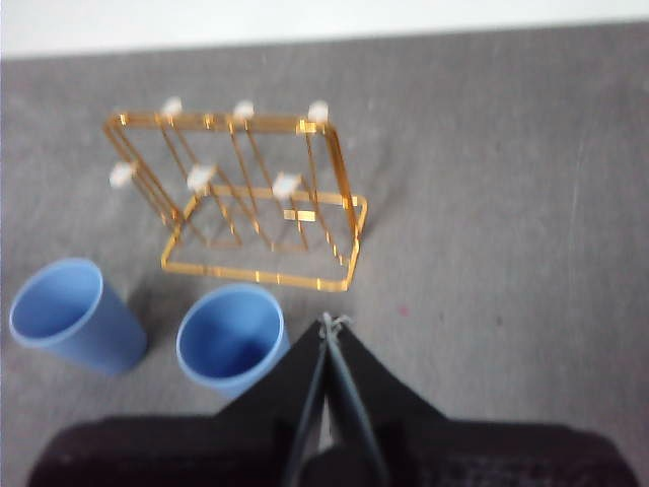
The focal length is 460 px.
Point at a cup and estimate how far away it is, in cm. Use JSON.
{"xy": [66, 314], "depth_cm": 43.3}
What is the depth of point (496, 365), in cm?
40.6
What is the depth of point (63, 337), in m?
0.372
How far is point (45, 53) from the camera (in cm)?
90.7
